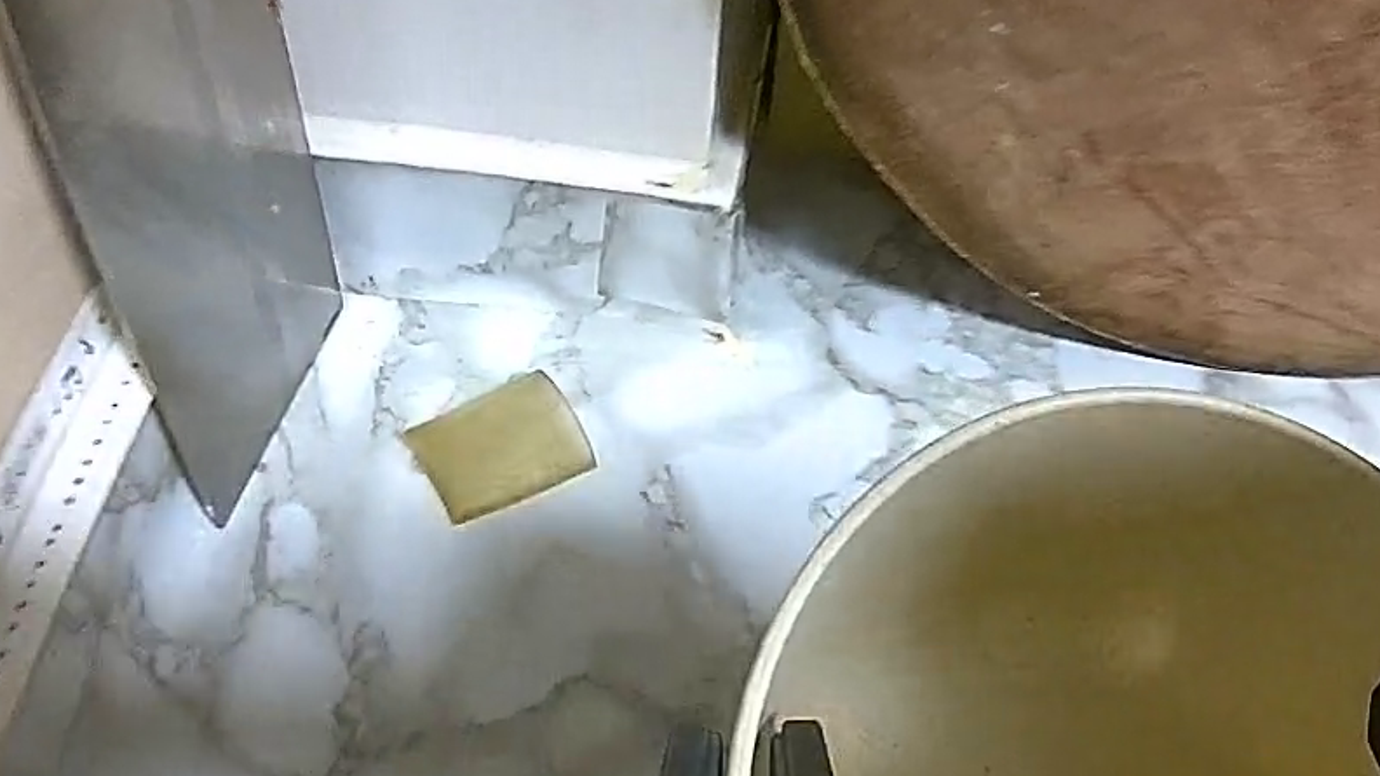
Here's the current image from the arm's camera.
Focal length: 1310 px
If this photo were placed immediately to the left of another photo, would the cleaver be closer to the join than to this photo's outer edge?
No
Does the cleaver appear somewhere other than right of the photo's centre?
Yes
